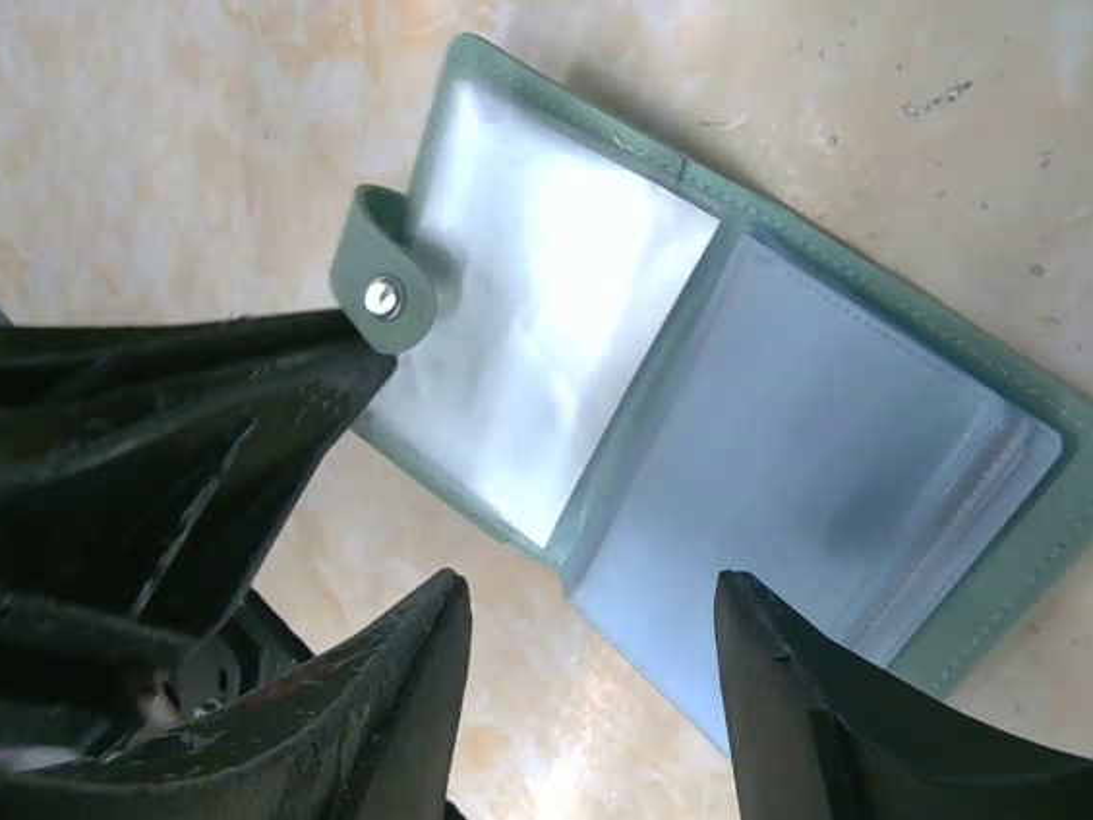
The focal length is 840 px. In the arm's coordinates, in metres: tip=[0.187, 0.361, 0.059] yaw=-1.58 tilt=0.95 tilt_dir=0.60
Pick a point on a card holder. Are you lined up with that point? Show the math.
Card holder: pixel (620, 279)
Where the gripper would land if lowered straight down: (690, 553)
Gap right in the picture ≈ -0.015 m
Gap up in the picture ≈ 0.055 m
Picture right, in the arm's axes = (cos(yaw), sin(yaw)) = (cos(-1.58), sin(-1.58)) = (-0.009, -1.000)
Picture up, in the arm's axes = (-sin(yaw), cos(yaw)) = (1.000, -0.009)
Move = gap right × picture right + gap up × picture up = -0.015 × (-0.009, -1.000) + 0.055 × (1.000, -0.009) = (0.055, 0.015) m
Target = tip + move = (0.187, 0.361) + (0.055, 0.015) = (0.242, 0.376) m
Distance to move = √(0.055² + 0.015²) = 0.057 m
Lined up (within 0.02 m)? 0.057 ≥ 0.02, so no
